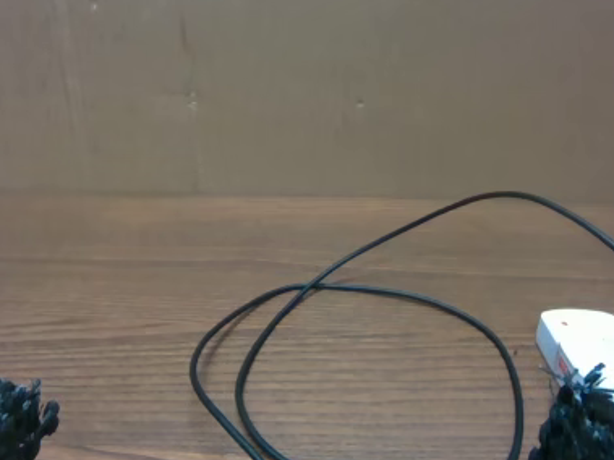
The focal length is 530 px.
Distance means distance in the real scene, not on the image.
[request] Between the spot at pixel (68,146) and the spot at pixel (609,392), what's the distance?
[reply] Around 60.0 centimeters.
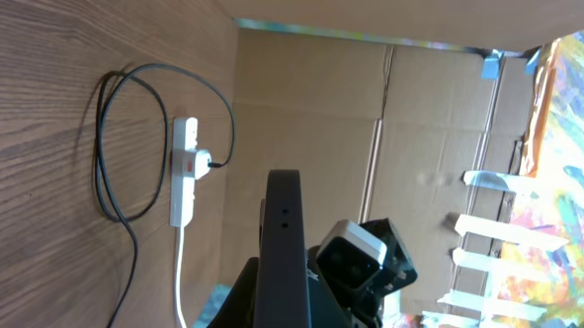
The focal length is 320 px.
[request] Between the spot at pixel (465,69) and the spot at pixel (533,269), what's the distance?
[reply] Around 63.5 centimeters.
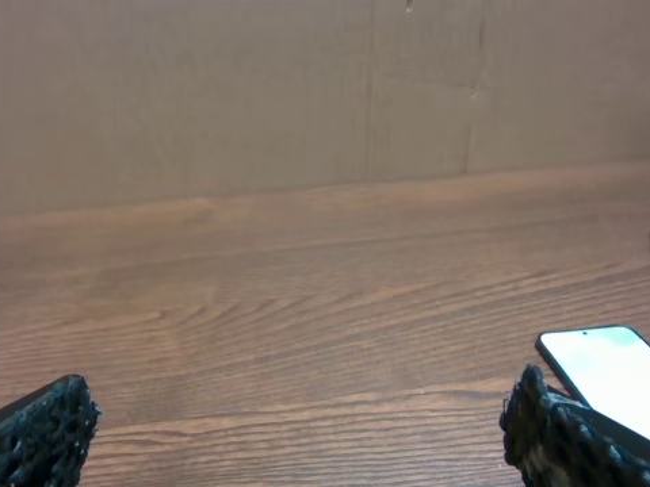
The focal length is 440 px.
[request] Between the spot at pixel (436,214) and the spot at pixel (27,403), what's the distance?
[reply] Around 51.0 centimeters.
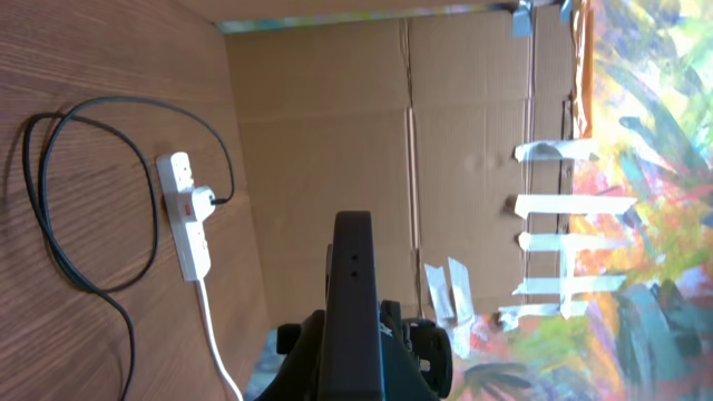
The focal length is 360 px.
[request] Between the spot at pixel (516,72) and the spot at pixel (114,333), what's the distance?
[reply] Around 94.1 centimeters.
